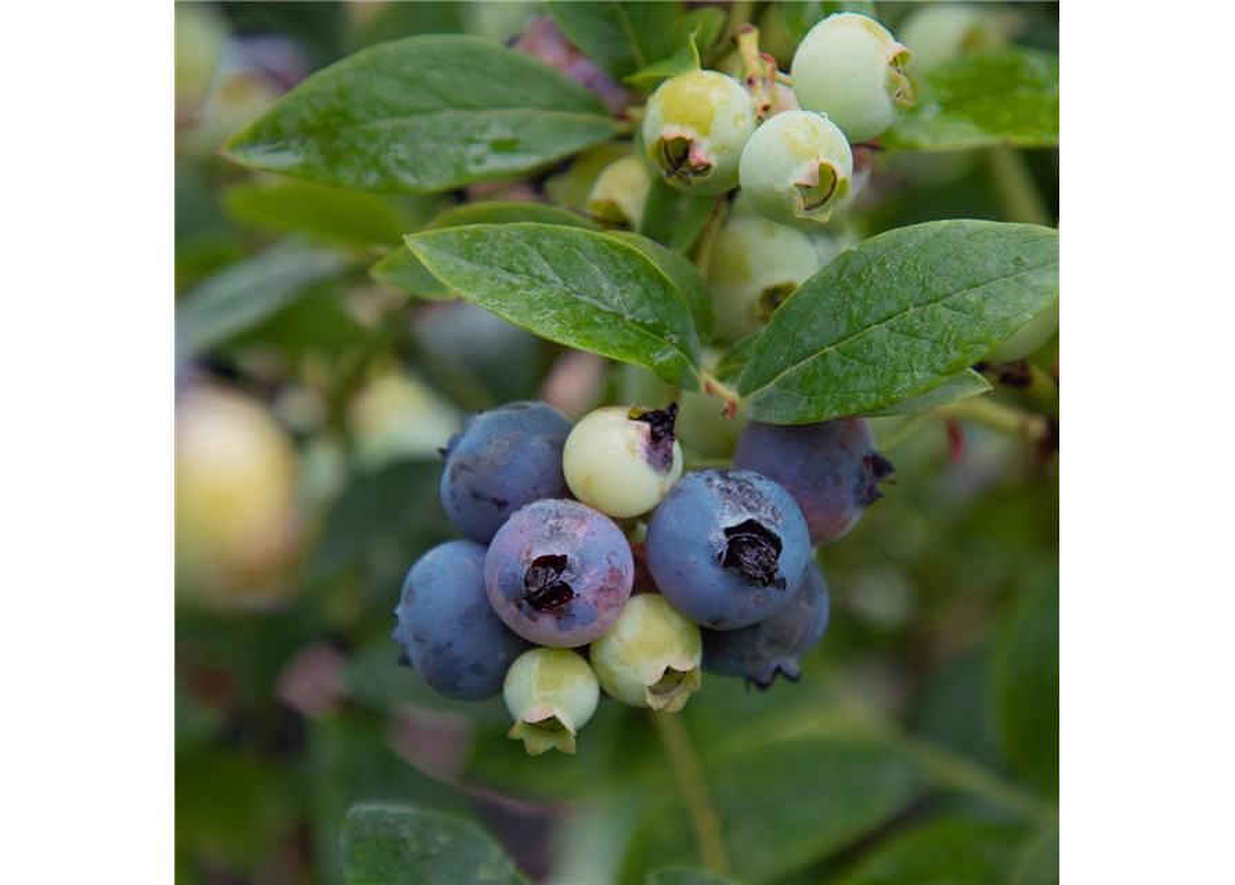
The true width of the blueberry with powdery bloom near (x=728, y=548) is 0.015 m.
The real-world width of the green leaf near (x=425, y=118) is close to 0.017 m.
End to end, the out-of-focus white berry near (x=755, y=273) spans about 0.014 m.
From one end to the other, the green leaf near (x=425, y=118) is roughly 0.041 m.
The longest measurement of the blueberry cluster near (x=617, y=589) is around 0.048 m.
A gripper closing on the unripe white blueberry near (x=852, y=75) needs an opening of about 0.012 m.
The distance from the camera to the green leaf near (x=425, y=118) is 0.198 m.
